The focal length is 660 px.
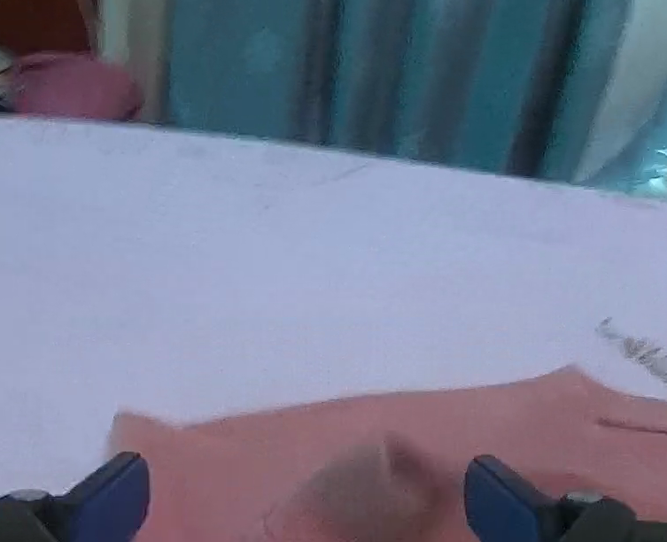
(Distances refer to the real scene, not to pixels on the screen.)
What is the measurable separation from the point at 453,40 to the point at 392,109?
0.183m

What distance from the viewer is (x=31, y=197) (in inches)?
13.82

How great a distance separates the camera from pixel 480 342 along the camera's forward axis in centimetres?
30.0

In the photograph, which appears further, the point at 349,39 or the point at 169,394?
the point at 349,39

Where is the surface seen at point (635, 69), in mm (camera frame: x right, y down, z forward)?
(613, -413, 1193)

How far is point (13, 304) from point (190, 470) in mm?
128

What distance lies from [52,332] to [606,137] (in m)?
1.238

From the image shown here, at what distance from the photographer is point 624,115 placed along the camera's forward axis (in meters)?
1.238

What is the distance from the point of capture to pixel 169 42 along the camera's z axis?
3.858ft

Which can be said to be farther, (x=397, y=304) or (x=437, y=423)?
(x=397, y=304)

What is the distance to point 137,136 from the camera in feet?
1.406

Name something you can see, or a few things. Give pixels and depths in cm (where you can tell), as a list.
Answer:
- pink garment (636, 488)
- bed (193, 284): 30.5 cm

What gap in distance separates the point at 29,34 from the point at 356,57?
0.667m

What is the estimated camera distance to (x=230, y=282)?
31.0cm

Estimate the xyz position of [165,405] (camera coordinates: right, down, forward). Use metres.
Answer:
(-0.064, 0.051, 0.242)

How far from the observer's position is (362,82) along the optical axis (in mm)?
1201

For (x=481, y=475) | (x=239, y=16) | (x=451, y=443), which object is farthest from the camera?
(x=239, y=16)

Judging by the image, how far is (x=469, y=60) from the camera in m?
1.173
